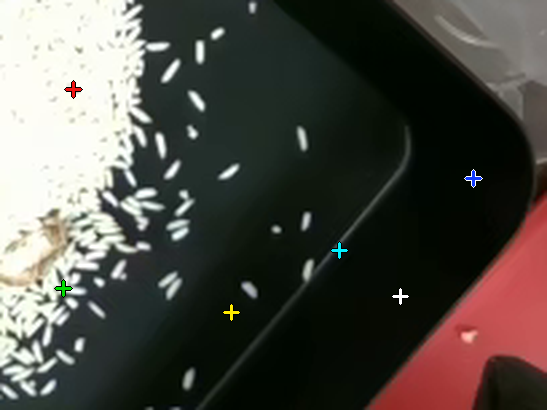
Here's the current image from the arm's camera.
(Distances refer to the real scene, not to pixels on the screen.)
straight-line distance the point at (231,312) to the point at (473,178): 8 centimetres
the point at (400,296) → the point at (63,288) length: 9 centimetres
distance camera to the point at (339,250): 27 centimetres
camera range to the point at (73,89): 22 centimetres
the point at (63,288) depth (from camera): 24 centimetres
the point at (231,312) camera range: 26 centimetres
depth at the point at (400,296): 25 centimetres
